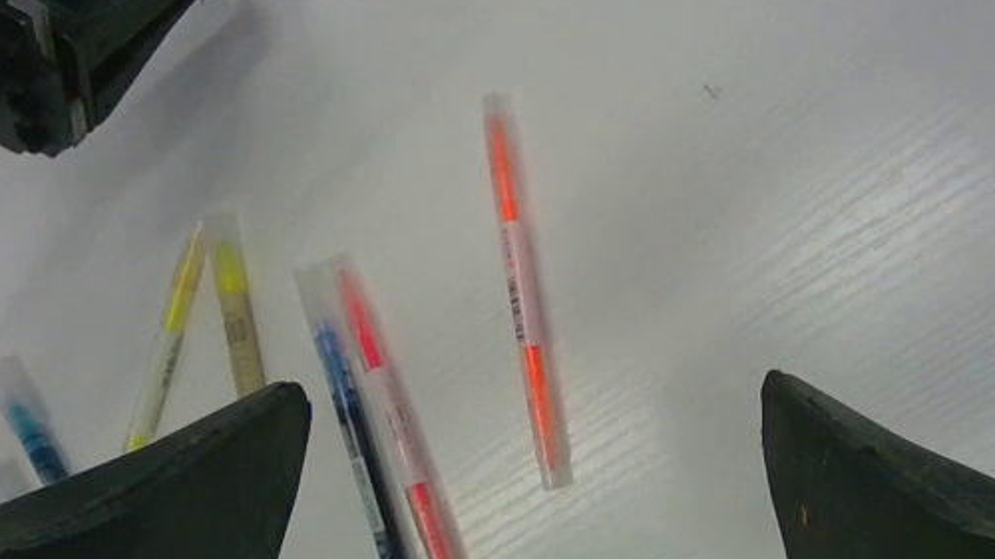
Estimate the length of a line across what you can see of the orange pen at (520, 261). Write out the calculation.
Physical size ≈ 15.5 cm
Endpoints: (492, 95), (558, 488)
Size in the image = √((558 - 492)² + (488 - 95)²) = 399 px
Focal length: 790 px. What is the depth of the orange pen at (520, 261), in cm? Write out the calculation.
Distance = focal length × physical size / size in the image = 790 × 15.5 / 399 = 30.7 cm
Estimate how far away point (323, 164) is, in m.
0.339
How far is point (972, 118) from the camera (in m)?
0.256
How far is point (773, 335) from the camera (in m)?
0.268
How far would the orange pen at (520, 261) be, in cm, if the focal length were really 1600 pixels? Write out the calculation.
Distance = focal length × physical size / size in the image = 1600 × 15.5 / 399 = 62.2 cm
